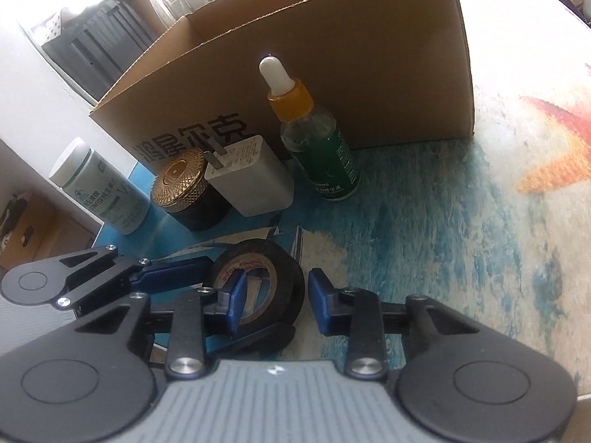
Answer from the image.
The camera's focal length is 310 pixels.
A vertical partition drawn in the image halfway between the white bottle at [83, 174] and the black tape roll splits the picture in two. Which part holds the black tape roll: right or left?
right
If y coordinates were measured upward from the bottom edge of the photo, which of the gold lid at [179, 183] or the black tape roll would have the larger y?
the gold lid
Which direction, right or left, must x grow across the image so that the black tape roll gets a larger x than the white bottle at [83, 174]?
right
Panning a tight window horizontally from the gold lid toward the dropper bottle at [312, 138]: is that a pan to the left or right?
right
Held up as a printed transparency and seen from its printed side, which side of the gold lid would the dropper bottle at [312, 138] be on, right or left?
right
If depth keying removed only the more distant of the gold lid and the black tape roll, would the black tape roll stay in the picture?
yes
